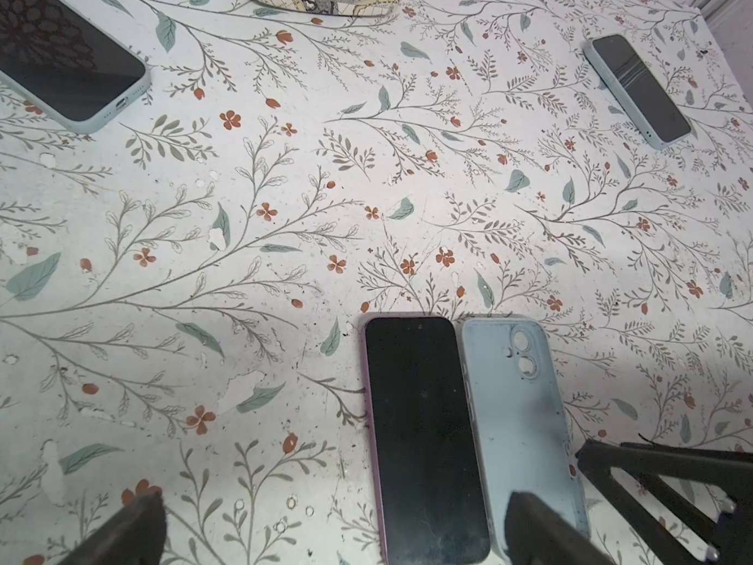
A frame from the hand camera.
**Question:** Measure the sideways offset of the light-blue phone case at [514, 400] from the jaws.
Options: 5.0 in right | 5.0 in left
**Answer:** 5.0 in right

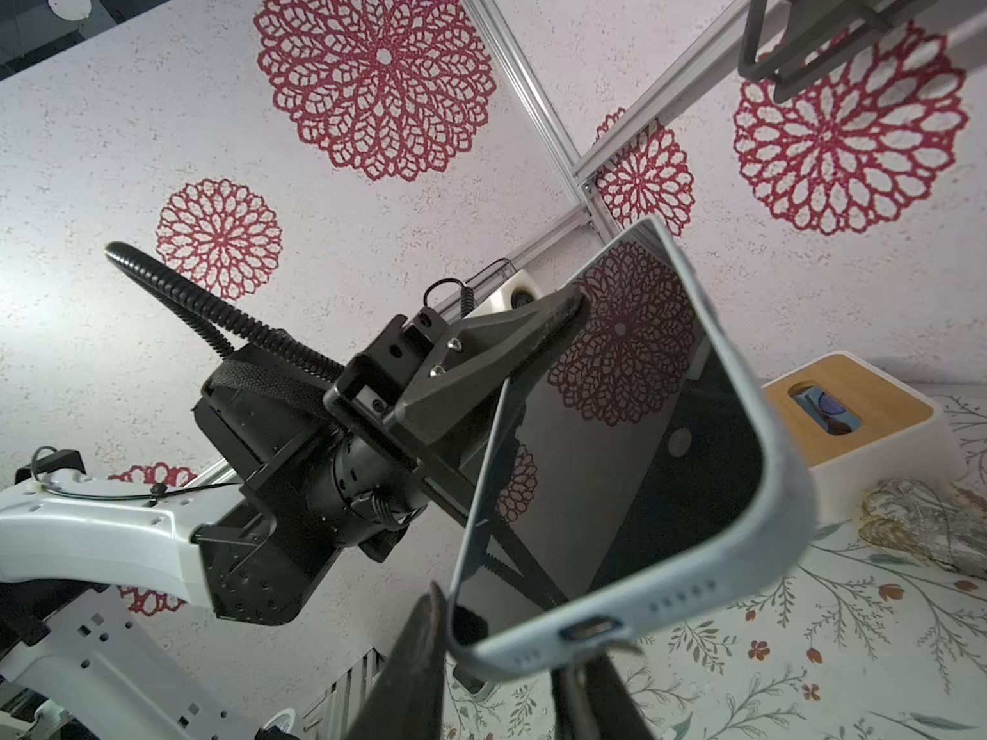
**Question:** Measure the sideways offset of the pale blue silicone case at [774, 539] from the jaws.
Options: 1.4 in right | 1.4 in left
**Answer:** 1.4 in right

